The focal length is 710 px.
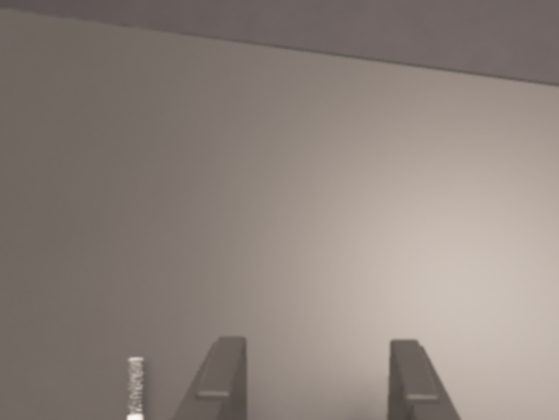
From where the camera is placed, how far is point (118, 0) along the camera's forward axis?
3.722 ft

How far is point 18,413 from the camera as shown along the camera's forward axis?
0.201m

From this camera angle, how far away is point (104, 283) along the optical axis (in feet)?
0.687

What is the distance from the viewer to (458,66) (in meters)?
1.031

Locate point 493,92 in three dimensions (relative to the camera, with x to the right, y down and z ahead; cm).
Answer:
(6.5, -3.6, 21.2)

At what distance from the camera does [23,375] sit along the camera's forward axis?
204 mm

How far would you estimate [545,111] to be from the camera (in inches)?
8.20

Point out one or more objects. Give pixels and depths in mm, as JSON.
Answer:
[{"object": "bolt", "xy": [135, 395], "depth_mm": 194}]

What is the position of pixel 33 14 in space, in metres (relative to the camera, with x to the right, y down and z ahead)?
(-0.081, -0.064, 0.240)

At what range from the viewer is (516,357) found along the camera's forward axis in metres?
0.189

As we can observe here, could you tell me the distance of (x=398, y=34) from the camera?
1058mm
